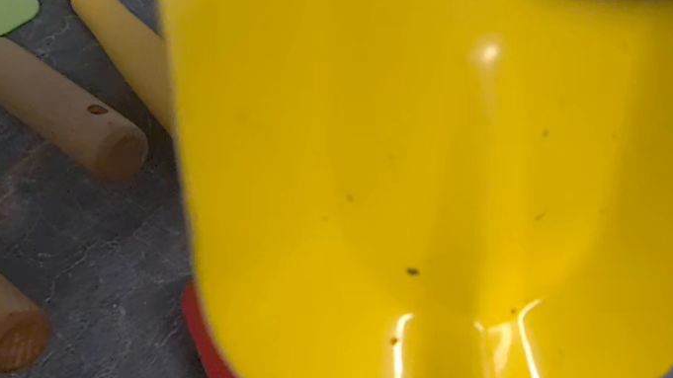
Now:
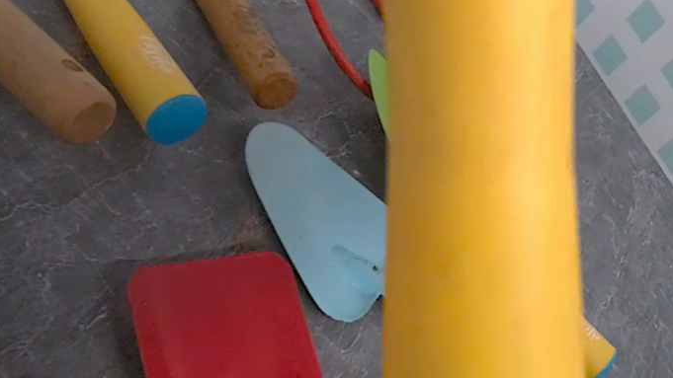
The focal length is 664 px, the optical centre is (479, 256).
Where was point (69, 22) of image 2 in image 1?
[114, 65]
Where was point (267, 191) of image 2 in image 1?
hidden
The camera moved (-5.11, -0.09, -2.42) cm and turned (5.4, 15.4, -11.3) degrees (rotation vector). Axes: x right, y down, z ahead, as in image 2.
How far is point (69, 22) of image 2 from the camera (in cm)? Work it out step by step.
Same point in image 1: (114, 65)
Lens distortion: small, but non-square pixels can throw off triangulation
Depth: about 28.1 cm
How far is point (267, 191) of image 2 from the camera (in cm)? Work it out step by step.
Same point in image 1: hidden, so can't triangulate
Depth: about 29.0 cm
